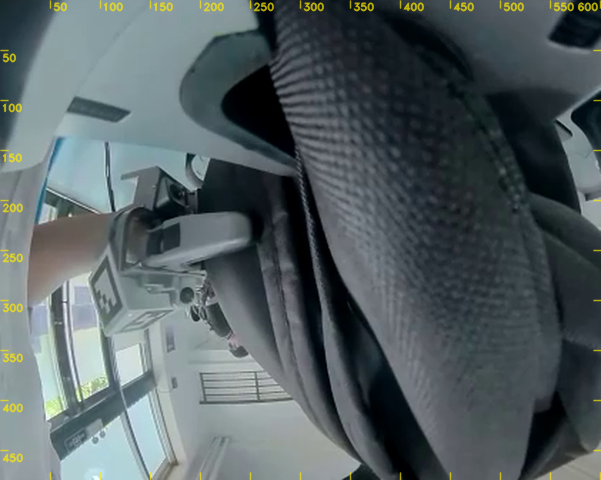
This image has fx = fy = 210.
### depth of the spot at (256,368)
4.02 metres

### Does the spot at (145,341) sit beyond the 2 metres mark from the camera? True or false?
true

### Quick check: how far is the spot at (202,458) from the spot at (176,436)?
1.11 metres

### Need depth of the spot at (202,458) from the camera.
3.03 metres

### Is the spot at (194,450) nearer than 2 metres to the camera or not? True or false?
false

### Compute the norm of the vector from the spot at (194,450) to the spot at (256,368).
2.23 metres

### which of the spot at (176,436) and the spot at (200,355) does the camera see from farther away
the spot at (200,355)

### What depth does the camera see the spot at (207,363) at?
4.04 metres

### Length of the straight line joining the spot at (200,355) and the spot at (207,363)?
0.24 metres

